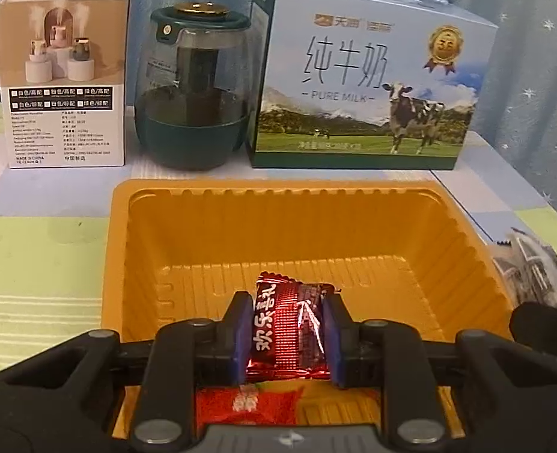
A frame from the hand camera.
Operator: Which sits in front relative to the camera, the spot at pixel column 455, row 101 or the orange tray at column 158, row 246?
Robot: The orange tray at column 158, row 246
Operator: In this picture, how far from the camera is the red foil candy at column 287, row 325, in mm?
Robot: 149mm
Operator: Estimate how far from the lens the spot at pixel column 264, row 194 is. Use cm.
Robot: 33.6cm
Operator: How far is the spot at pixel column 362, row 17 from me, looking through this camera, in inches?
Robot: 16.4in
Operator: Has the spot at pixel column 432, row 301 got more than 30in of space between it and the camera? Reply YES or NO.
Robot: NO
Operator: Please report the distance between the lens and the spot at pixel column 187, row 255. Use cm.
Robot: 34.8cm
